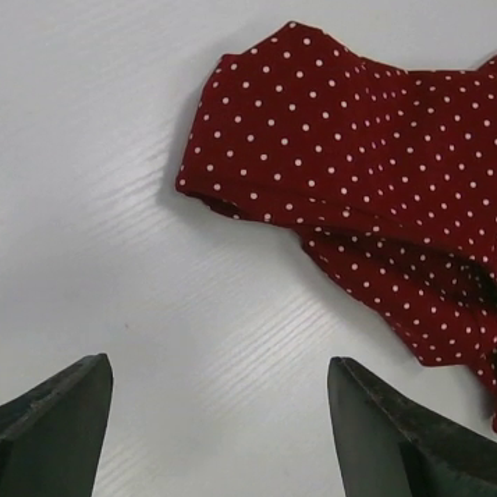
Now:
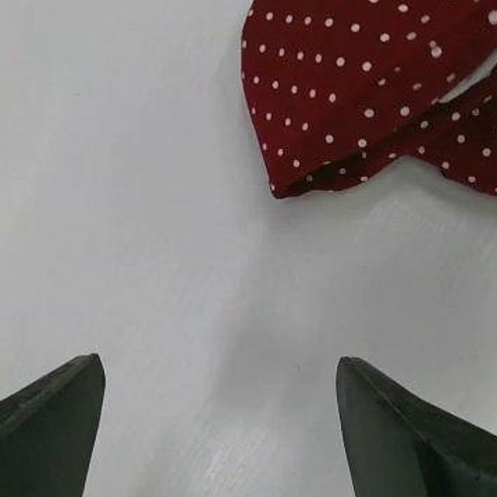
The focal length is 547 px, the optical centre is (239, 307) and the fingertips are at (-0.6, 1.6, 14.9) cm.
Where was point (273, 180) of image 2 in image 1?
[185, 178]
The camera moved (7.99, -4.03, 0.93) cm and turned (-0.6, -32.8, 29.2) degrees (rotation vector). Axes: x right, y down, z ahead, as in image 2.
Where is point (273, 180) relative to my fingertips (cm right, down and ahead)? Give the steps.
Match in image 1: (185, 178)
Lens distortion: small
Without the rotation = (185, 178) rotated by (0.6, 32.8, -29.2) degrees = (437, 124)
Parallax in x = 437 - 273 = 164 px
Pixels from centre = 437 - 239 = 198 px
Depth = (focal length × move right - pixels from centre × move ahead) / parallax = (547 × 7.99 - 198 × 0.93) / 164 = (4370.53 - 184.14) / 164 = 4186.39 / 164 = 25.5 cm
Right of the camera = (x - centre x) × depth / focal length = (273 - 239) × 25.5 / 547 = 1.6 cm
Down from the camera = (y - centre y) × depth / focal length = (180 - 307) × 25.5 / 547 = -5.9 cm
Offset = (right, down, depth) - fingertips = (1.6, -5.9, 25.5) - (-0.6, 1.6, 14.9) = (2.2, -7.5, 10.6) cm
If I closed now, would that point be between the fingertips? no
